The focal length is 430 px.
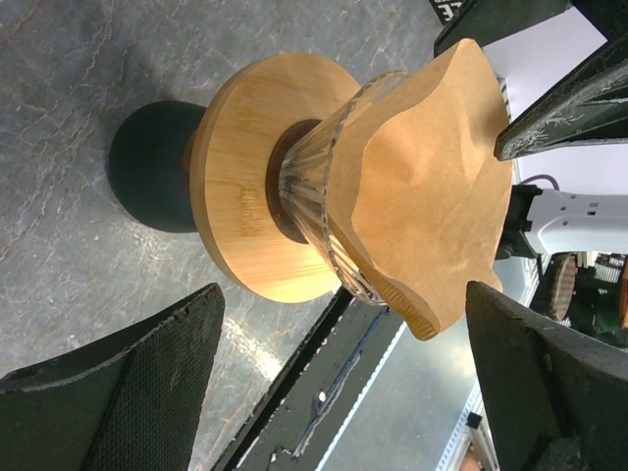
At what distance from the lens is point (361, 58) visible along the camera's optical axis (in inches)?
17.14

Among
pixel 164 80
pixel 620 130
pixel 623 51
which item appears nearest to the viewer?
pixel 623 51

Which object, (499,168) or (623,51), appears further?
(499,168)

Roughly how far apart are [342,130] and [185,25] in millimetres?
219

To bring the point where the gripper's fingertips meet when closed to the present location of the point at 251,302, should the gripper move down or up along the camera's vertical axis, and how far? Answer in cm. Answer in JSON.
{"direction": "down", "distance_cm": 4.1}

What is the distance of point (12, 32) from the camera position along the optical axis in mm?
236

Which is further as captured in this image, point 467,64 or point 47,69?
point 47,69

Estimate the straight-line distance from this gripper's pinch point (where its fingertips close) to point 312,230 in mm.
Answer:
24

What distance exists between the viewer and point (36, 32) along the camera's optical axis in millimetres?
243

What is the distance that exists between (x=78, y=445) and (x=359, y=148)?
0.349 feet

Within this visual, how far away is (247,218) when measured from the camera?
183mm

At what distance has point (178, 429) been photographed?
0.364 feet

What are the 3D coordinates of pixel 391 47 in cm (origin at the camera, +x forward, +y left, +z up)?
(46.7, -8.7, 21.0)

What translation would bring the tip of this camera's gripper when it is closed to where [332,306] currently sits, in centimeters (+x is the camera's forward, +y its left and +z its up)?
(32.2, -1.0, -6.0)

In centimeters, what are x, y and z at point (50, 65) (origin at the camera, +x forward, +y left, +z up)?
(24.9, 14.7, 9.6)

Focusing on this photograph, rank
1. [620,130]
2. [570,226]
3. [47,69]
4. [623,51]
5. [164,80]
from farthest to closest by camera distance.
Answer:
[570,226] → [164,80] → [47,69] → [620,130] → [623,51]

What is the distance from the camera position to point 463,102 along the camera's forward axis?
17.0 centimetres

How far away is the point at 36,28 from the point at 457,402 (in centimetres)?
79.2

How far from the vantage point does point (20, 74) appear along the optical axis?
24.0cm

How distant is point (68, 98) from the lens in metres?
0.258

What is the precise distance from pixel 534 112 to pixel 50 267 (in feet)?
0.900

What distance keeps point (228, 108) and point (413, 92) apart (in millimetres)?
72

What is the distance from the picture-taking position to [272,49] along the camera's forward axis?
1.163 ft

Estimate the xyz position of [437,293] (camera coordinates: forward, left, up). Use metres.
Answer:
(0.174, -0.052, -0.025)

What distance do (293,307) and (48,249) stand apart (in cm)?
21.9

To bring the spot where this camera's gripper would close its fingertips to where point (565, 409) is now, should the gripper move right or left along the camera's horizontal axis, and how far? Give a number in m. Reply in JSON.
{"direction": "right", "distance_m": 0.037}

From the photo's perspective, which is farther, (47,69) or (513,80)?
(513,80)
